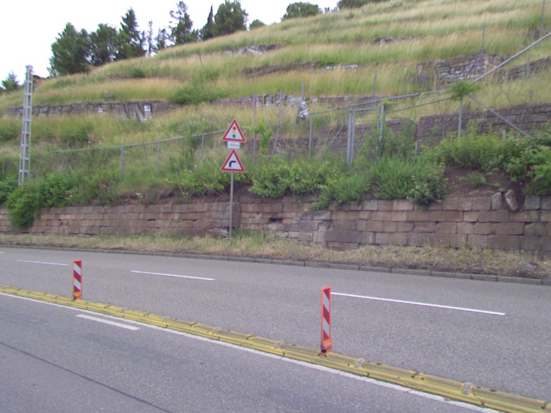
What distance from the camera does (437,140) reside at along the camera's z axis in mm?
14598

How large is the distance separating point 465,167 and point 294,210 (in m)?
5.32

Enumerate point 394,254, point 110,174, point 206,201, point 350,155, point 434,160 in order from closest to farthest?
point 394,254, point 434,160, point 350,155, point 206,201, point 110,174

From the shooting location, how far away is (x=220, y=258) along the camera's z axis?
1440 cm

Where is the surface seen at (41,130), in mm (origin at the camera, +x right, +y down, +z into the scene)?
(-16055, -5091, 32451)

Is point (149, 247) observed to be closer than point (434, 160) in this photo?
No

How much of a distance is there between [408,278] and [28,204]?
753 inches

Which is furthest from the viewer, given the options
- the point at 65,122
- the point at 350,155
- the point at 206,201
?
the point at 65,122

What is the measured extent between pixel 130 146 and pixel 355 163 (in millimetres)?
15809

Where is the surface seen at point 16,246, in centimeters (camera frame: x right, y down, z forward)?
(-1188, 180, 2173)

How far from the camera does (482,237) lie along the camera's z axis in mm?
10339

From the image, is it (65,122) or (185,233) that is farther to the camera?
(65,122)

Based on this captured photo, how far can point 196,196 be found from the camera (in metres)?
17.0

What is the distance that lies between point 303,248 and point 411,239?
314 cm

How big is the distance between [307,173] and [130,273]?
19.5ft

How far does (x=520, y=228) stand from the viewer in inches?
388

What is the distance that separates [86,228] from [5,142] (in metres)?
17.5

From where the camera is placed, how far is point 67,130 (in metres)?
31.1

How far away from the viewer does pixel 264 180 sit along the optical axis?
15.5 meters

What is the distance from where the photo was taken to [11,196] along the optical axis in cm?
2322

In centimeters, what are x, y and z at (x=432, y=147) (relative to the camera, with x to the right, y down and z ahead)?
(430, -159, 1260)

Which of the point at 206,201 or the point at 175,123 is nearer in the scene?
the point at 206,201

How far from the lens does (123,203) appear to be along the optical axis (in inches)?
754
